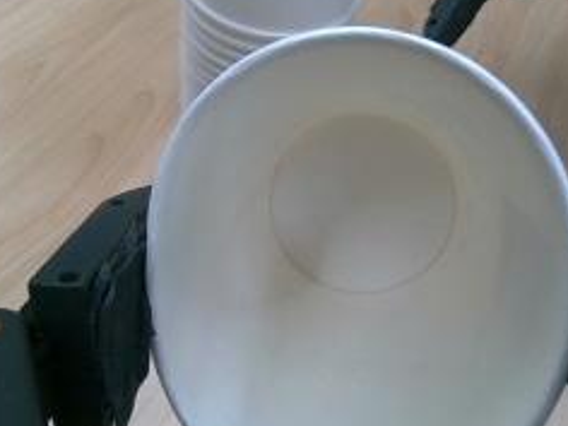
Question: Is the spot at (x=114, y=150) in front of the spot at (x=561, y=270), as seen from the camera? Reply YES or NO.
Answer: NO

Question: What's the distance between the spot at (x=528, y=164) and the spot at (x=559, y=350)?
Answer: 1 inch

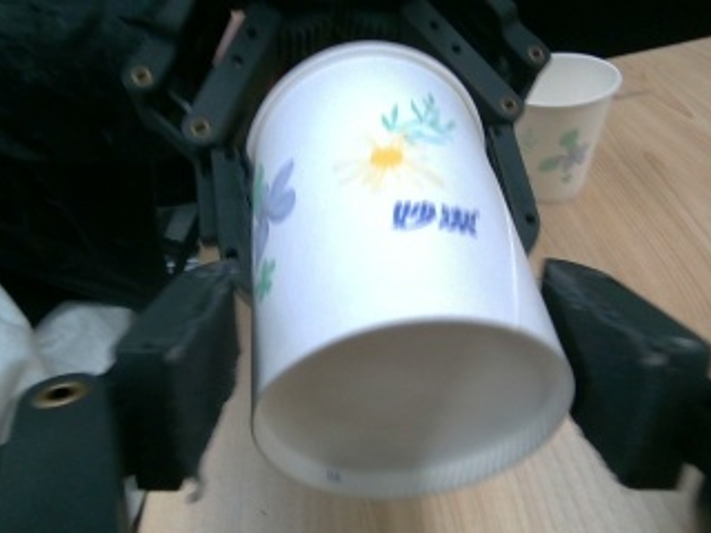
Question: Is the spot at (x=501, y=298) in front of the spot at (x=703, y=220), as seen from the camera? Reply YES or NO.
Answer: YES

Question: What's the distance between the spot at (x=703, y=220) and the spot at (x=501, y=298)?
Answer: 12 inches

